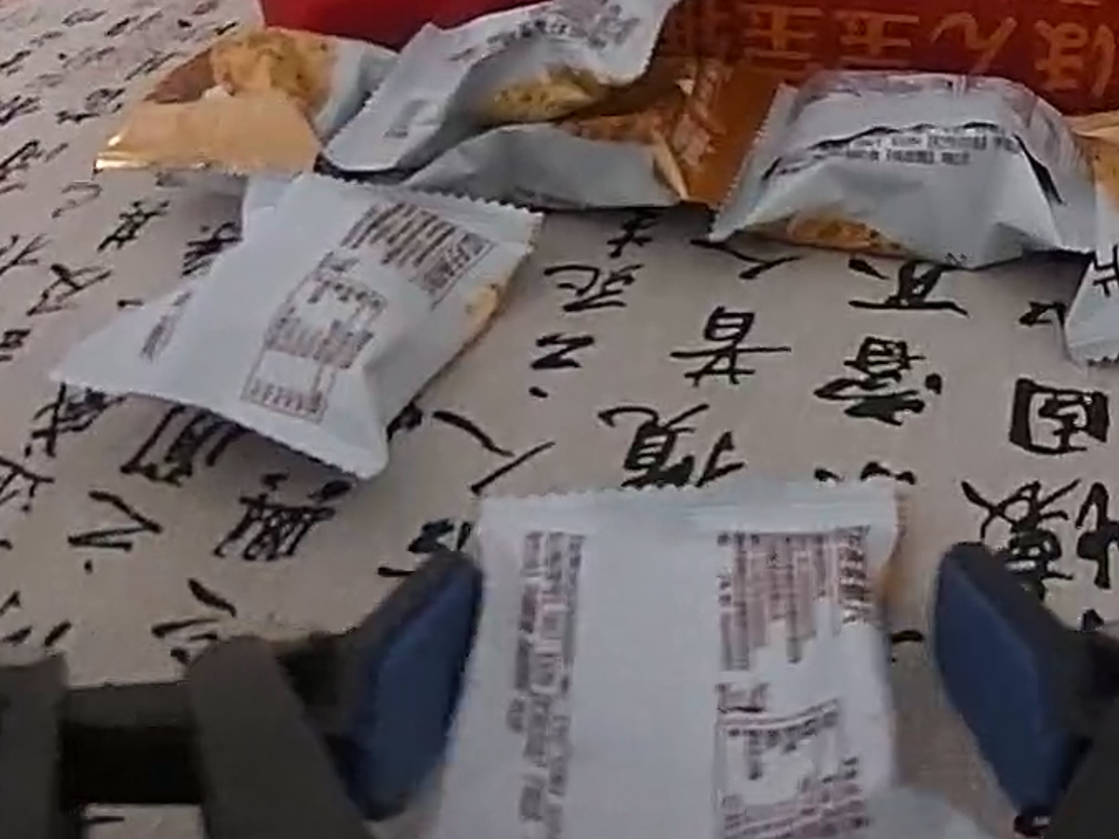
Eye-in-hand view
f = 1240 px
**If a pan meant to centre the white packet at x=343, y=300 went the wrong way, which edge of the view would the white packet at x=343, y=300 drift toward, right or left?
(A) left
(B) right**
(A) left

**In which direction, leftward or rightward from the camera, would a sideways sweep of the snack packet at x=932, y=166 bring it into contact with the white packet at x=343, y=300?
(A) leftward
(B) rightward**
(A) leftward

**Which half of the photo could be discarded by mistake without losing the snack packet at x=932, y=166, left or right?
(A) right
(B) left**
(B) left

